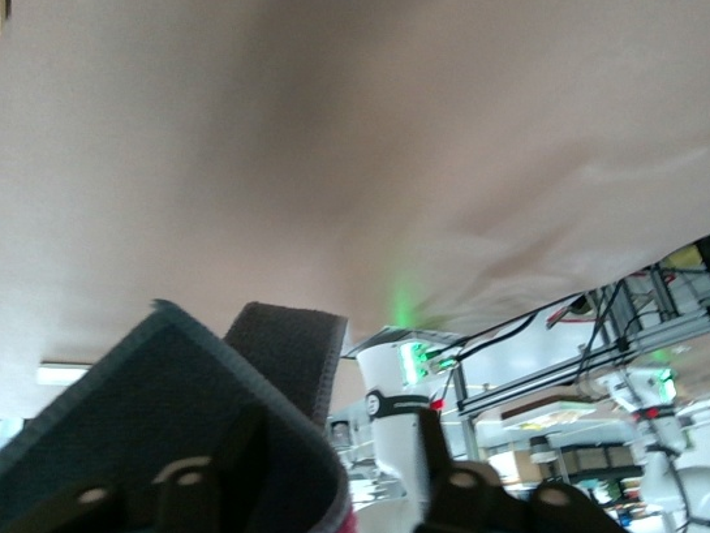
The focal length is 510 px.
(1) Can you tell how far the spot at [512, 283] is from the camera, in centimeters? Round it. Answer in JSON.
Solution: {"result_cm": 82}
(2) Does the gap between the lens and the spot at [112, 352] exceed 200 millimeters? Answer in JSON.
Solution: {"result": false}
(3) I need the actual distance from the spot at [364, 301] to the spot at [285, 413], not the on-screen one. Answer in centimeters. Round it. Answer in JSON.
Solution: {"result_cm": 68}
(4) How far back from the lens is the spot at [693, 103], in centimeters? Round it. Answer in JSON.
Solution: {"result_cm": 47}
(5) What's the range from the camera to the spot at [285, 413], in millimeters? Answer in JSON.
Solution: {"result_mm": 149}
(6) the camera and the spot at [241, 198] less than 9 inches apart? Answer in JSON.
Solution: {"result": false}
